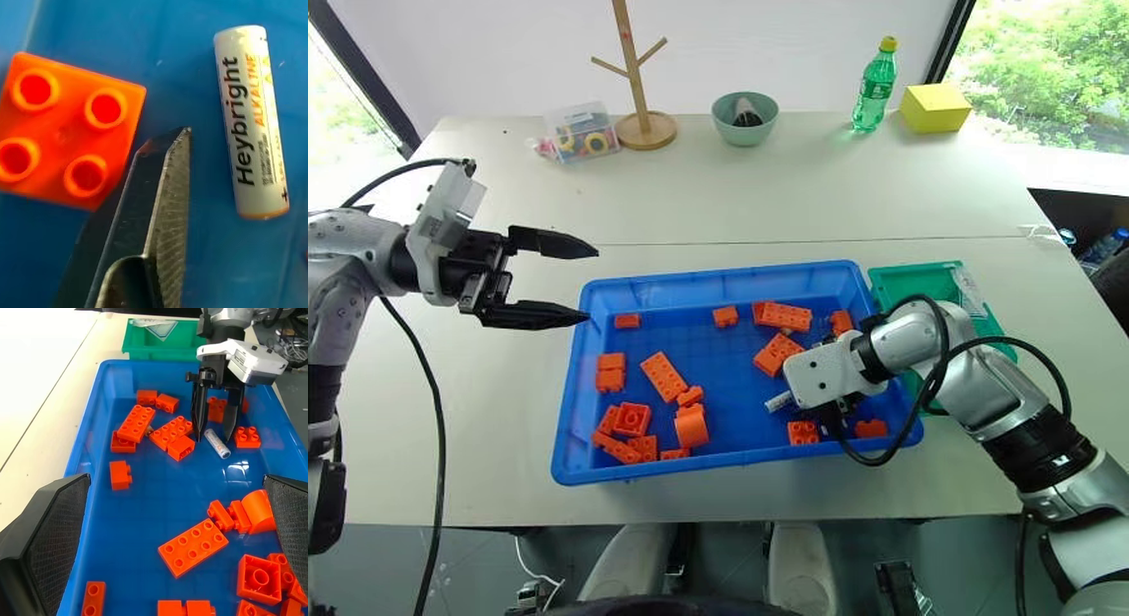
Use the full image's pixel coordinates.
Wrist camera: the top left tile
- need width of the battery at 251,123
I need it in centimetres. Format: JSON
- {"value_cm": 1.4}
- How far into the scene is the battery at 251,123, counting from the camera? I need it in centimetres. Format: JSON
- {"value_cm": 10.1}
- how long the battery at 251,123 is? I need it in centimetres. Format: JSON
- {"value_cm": 5.0}
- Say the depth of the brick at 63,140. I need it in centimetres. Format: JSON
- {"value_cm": 8.8}
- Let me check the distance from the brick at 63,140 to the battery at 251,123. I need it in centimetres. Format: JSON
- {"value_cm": 4.6}
